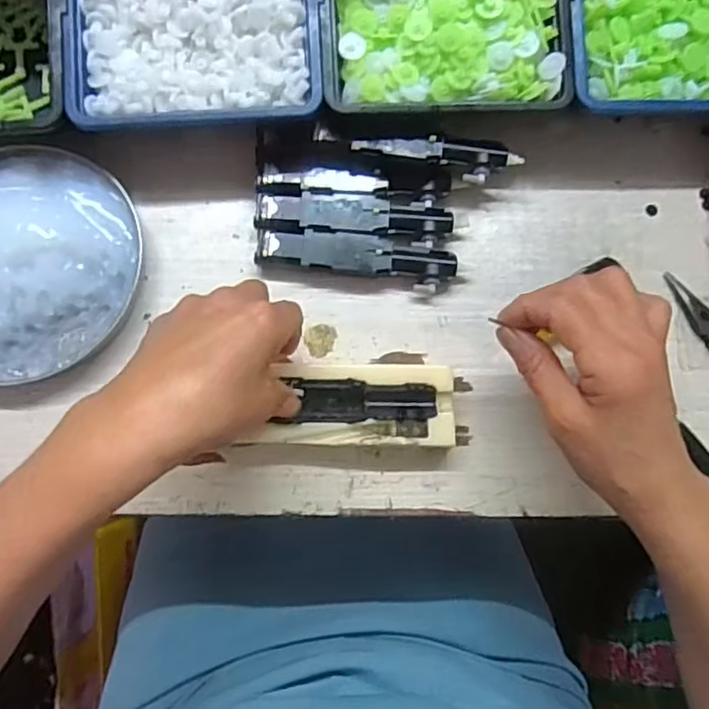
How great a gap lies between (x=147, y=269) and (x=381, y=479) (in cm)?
19.0

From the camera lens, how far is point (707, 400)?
0.38 meters

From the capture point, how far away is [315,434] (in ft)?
1.14

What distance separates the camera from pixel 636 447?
0.28 meters

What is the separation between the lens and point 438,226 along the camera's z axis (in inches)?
14.85

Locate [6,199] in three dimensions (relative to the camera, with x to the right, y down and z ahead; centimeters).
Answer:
(-20.4, -9.1, 35.3)

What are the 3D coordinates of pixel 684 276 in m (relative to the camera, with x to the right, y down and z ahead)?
(0.206, -0.049, 0.389)

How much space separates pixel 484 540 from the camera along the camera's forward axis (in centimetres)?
52.2

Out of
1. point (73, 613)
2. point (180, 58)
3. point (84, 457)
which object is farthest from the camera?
point (73, 613)

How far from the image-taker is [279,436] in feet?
1.13

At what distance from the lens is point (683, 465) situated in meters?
0.30

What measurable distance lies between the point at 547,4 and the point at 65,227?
1.013 feet

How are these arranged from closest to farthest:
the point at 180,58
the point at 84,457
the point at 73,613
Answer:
the point at 84,457, the point at 180,58, the point at 73,613

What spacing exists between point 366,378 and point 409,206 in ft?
0.37

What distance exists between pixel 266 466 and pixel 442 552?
22.3cm

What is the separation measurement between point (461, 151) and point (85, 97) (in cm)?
21.9

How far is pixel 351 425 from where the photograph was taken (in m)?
0.35

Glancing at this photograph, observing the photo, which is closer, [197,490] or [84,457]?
[84,457]

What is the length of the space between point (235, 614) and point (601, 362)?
324 millimetres

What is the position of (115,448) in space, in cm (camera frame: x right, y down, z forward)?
(-9.1, 3.5, 23.9)

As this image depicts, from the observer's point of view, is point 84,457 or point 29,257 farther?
point 29,257

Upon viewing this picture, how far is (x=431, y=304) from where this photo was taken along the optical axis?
0.38 meters

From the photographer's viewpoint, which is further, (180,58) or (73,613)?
(73,613)
